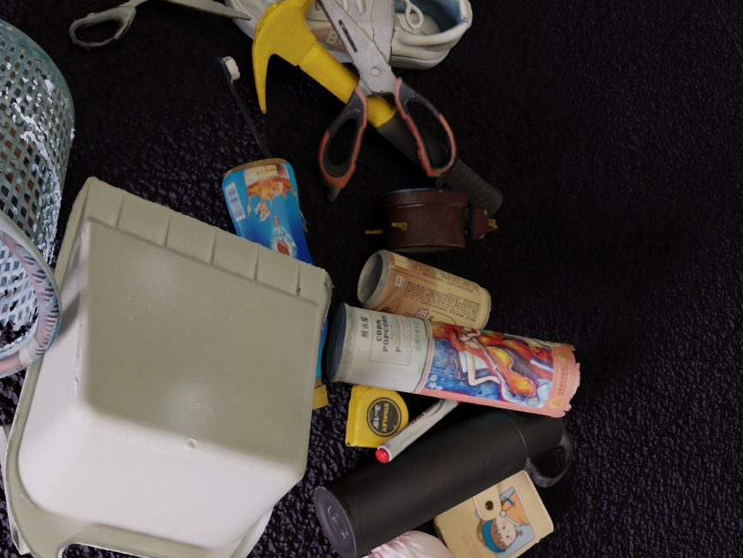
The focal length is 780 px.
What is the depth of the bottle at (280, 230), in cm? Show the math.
Edges: (253, 160), (315, 408)
Actual size across the view ≈ 22.4 cm
Apparent size = √((315 - 253)² + (408 - 160)²) = 256 px
Distance from the camera = focal length × actual size / apparent size = 780 × 22.4 / 256 = 68.2 cm
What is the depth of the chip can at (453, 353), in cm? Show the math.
Edges: (329, 341), (579, 382)
Actual size across the view ≈ 22.8 cm
Apparent size = √((579 - 329)² + (382 - 341)²) = 253 px
Distance from the camera = focal length × actual size / apparent size = 780 × 22.8 / 253 = 70.3 cm
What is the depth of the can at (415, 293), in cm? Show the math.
Edges: (359, 276), (490, 303)
Actual size across the view ≈ 12.7 cm
Apparent size = √((490 - 359)² + (303 - 276)²) = 134 px
Distance from the camera = focal length × actual size / apparent size = 780 × 12.7 / 134 = 73.9 cm
